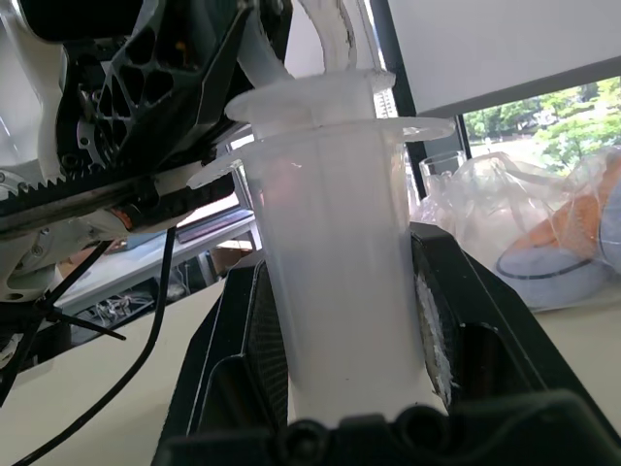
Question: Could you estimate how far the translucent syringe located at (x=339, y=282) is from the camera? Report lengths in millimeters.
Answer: I'd say 76 millimeters.

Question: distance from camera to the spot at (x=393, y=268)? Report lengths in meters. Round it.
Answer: 0.08 meters from the camera.

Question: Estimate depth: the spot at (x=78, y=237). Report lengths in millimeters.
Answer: Roughly 200 millimeters from the viewpoint.

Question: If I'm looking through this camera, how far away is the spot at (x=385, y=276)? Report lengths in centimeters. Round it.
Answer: Its depth is about 8 centimeters.

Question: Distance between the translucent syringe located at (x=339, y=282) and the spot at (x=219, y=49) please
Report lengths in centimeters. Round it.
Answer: Straight line: 5 centimeters.

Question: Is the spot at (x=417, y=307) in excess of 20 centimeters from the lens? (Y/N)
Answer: N

